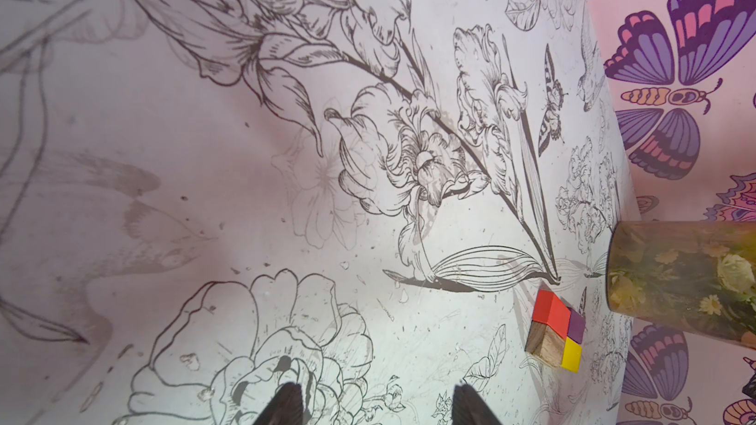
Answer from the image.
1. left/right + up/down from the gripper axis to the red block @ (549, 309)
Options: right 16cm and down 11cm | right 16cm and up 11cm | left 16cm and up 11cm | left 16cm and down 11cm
right 16cm and down 11cm
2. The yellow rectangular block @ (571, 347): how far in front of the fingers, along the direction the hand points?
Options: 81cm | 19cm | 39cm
19cm
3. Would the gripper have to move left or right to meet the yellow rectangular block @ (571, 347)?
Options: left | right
right
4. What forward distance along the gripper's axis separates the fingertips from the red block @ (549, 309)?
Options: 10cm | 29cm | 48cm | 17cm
17cm
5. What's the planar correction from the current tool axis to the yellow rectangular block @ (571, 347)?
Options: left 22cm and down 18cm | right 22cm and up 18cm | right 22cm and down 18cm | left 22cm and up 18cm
right 22cm and down 18cm
